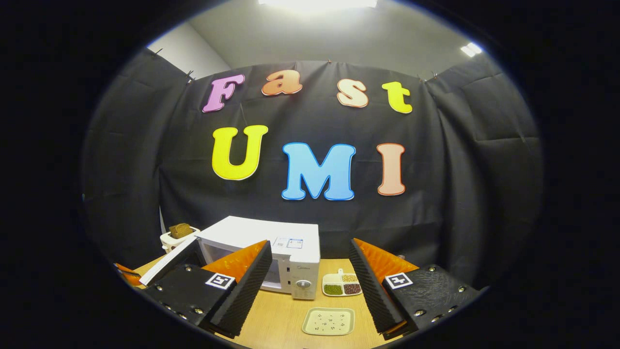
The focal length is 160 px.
[request] Does point (333, 257) appear closer to the camera than point (307, 227) in this picture?
[reply] nope
[request] Does point (335, 276) appear closer to the camera than point (209, 96) in this picture?
[reply] yep
[request] What is the depth value of point (333, 191)? A rough figure will do.
[reply] 69 centimetres
[request] What distance is point (411, 256) from the camera at? A rough figure will do.
[reply] 64 centimetres
[request] Along the viewing direction, how far away is point (209, 140)? A rough figure will do.
[reply] 68 centimetres
[request] Please compute the straight-line distance between point (335, 276) and point (209, 140). A rough figure will do.
[reply] 96 centimetres
